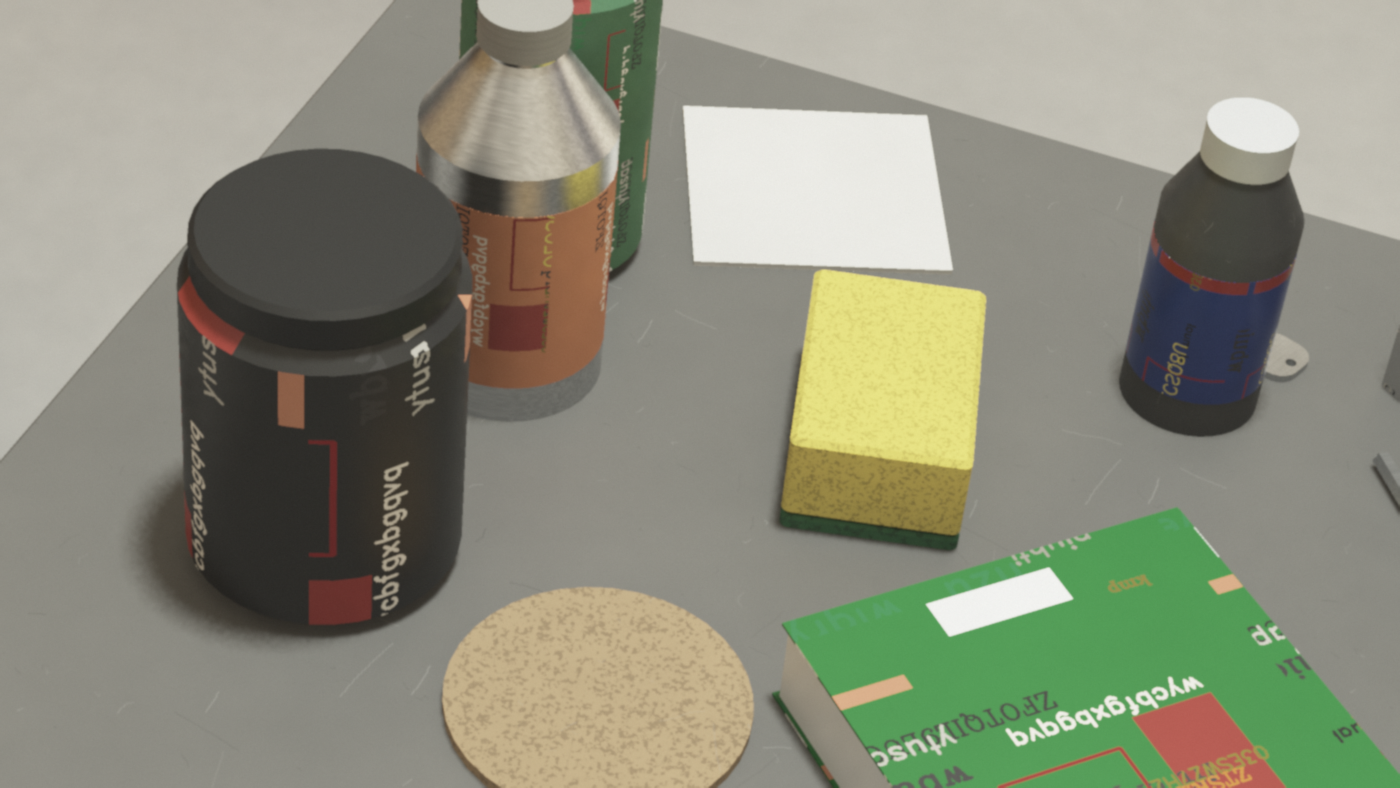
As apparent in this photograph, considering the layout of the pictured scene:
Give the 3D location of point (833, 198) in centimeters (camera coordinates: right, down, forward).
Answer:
(5.0, -7.3, 116.0)

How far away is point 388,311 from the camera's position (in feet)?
2.945

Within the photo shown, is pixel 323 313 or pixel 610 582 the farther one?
pixel 610 582

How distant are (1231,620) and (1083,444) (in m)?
0.122

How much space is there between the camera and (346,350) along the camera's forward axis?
90.3cm

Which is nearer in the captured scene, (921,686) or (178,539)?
(921,686)

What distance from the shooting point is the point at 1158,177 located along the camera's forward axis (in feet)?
3.903

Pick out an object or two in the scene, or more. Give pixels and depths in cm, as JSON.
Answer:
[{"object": "bottle", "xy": [527, 205], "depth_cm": 99.5}, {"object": "coaster", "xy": [597, 695], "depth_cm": 95.9}]

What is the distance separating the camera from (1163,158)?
8.728 feet

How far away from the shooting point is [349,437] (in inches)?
36.18

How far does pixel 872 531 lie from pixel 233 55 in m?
1.733

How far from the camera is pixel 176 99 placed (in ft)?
8.558

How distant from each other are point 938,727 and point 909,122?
344 mm

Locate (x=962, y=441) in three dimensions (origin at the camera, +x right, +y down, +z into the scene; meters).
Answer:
(0.085, 0.015, 1.007)

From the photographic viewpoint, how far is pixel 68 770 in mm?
924

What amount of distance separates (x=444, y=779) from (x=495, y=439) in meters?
0.152

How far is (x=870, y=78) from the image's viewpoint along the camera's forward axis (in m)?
2.713

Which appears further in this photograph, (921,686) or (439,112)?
(439,112)
